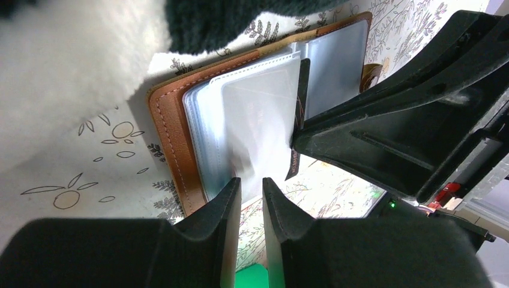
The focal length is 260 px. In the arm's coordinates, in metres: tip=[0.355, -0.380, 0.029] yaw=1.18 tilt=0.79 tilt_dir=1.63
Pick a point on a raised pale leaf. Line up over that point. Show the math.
Raised pale leaf: pixel (258, 114)
Spot straight below the gripper: (246, 175)
Gap right in the picture: about 0.006 m
Gap up in the picture: about 0.039 m
Picture right, in the arm's axes = (cos(yaw), sin(yaw)) = (cos(1.18), sin(1.18)) = (0.381, 0.925)
Picture up, in the arm's axes = (-sin(yaw), cos(yaw)) = (-0.925, 0.381)
Move = gap right * picture right + gap up * picture up = 0.006 * (0.381, 0.925) + 0.039 * (-0.925, 0.381) = (-0.034, 0.020) m
Goal = tip + move = (0.355, -0.380) + (-0.034, 0.020) = (0.321, -0.360) m
Length of the move = sqrt((-0.034)^2 + 0.020^2) = 0.039 m
Lined up before moving (within 0.02 m)? 0.039 >= 0.02, so no
